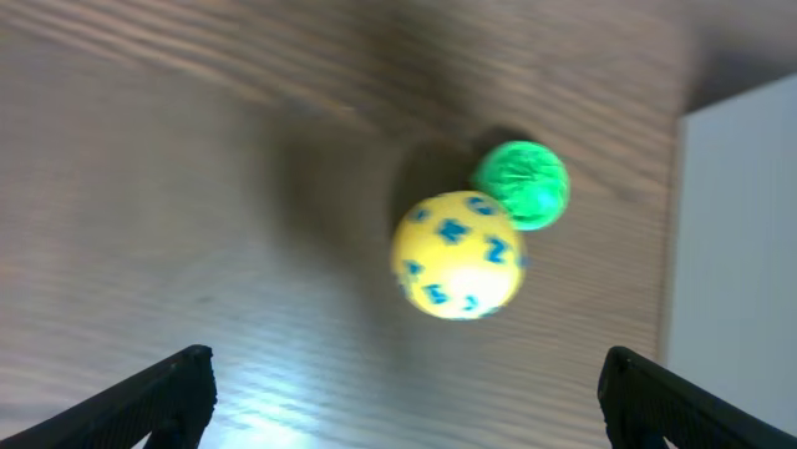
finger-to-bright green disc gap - 6.4 in
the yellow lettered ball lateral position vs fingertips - right: 1.1 in
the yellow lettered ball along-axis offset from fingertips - 3.4 in
